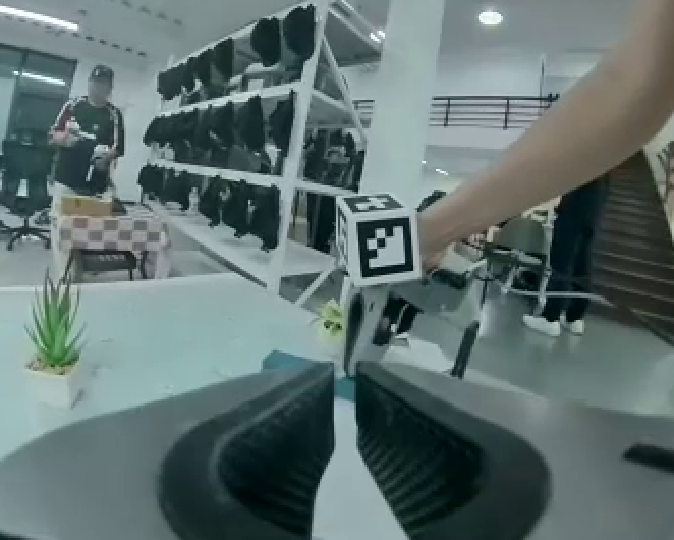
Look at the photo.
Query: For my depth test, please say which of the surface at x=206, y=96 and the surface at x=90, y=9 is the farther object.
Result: The surface at x=90, y=9 is farther.
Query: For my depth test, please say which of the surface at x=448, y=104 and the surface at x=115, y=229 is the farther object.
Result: The surface at x=448, y=104 is farther.
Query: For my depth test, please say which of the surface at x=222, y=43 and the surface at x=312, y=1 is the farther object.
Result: The surface at x=222, y=43 is farther.
